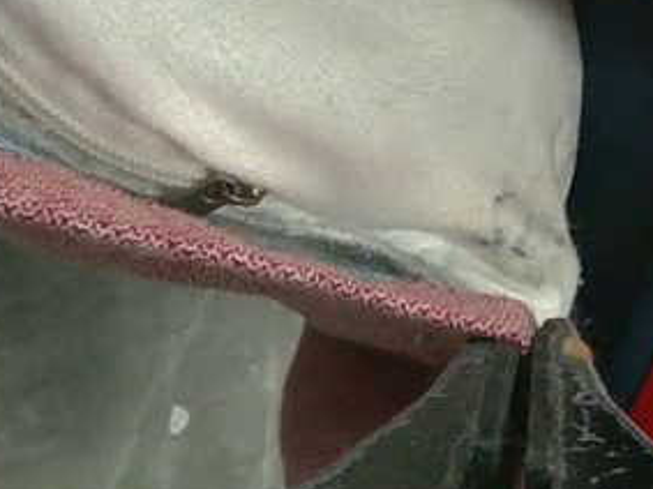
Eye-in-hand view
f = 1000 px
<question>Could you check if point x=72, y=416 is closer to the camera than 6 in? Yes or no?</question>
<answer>No</answer>
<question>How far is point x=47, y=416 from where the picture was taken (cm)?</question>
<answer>31.7 cm</answer>
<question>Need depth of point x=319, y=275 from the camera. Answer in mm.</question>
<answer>136 mm</answer>
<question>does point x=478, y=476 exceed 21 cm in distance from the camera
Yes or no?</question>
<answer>No</answer>
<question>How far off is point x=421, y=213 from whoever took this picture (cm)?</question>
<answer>14.6 cm</answer>
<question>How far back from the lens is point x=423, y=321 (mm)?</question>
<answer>137 mm</answer>
